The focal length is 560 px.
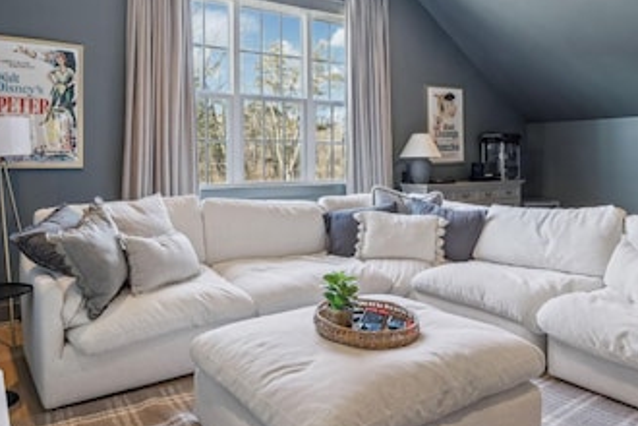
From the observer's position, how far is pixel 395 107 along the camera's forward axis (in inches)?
230

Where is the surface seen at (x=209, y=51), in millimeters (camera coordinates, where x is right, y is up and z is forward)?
(-950, 1422, 4833)

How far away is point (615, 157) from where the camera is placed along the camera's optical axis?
20.1ft

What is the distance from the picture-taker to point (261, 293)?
323cm

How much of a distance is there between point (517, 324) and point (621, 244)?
2.35 feet

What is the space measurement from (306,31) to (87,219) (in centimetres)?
304

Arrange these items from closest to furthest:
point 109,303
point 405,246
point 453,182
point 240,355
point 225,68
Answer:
point 240,355, point 109,303, point 405,246, point 225,68, point 453,182

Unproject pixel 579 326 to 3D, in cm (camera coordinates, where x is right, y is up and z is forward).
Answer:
(122, -52, 264)

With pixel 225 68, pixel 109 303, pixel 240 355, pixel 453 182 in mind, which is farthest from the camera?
pixel 453 182

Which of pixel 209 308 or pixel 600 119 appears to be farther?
pixel 600 119

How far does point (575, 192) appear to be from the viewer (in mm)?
6605

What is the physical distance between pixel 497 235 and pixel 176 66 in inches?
108

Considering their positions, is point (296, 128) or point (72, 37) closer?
point (72, 37)

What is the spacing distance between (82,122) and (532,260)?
10.8 feet

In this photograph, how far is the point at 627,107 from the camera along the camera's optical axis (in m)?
5.79

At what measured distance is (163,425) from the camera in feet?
8.38

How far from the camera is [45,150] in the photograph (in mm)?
4042

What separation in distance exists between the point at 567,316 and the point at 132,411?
2.07 m

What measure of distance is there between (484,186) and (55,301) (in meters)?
4.59

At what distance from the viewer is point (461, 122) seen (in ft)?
20.8

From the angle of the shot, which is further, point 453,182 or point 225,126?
point 453,182

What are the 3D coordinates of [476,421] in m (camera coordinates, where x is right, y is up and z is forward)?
(0.55, -0.71, 2.01)

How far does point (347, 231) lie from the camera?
4033 mm
